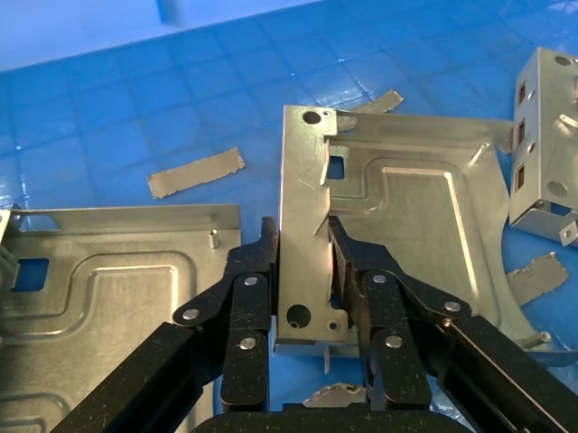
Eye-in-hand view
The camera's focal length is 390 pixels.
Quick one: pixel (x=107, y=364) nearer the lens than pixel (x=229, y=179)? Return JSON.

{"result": true}

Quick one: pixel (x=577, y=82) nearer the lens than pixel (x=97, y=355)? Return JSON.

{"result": false}

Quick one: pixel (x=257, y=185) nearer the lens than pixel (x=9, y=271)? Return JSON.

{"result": false}

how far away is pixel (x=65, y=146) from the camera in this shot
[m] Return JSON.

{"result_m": 0.28}

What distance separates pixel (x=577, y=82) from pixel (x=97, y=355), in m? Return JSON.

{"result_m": 0.36}

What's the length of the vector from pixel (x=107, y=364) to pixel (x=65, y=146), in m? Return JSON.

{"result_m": 0.17}

